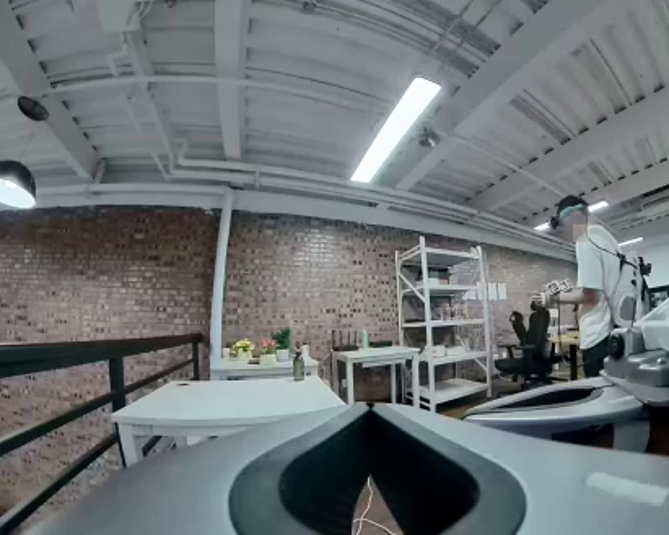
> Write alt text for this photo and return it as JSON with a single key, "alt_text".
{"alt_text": "Wide-angle view over a robot gripper of a room with brick walls, white tables, a white shelving unit and a person in a white T-shirt standing on the right."}
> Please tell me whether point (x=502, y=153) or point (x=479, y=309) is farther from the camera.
point (x=479, y=309)
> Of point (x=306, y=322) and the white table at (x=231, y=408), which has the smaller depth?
the white table at (x=231, y=408)
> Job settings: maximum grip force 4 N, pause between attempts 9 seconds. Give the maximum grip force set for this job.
4 N
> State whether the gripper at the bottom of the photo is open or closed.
The gripper looks closed, with its tips meeting.
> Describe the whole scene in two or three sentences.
A wide-angle camera looks out over a grey and black gripper into an industrial-style room with brick walls and a white ceiling crossed by beams and pipes. White tables, potted plants and a white shelving unit stand near the wall, with a black railing on the left. On the right, a person in a white T-shirt wearing headgear and a backpack-like device stands near a black office chair.
